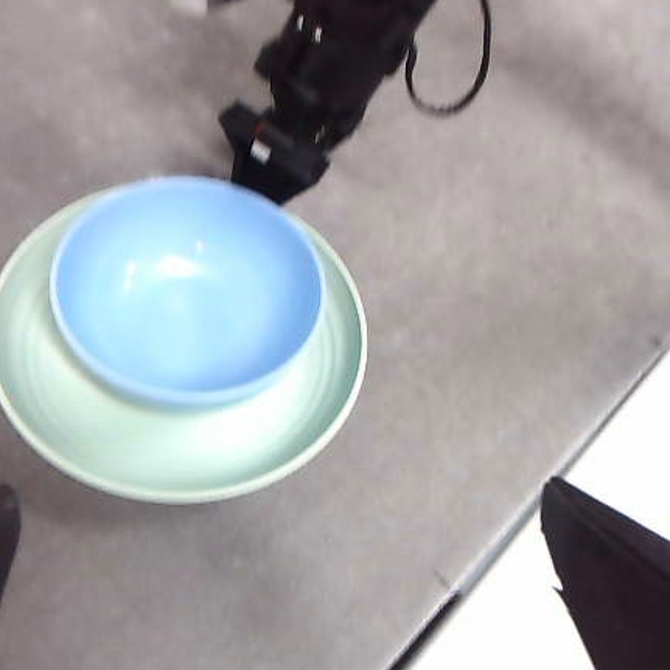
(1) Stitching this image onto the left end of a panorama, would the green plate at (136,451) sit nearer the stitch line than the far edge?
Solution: No.
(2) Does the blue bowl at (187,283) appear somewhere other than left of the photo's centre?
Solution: No.
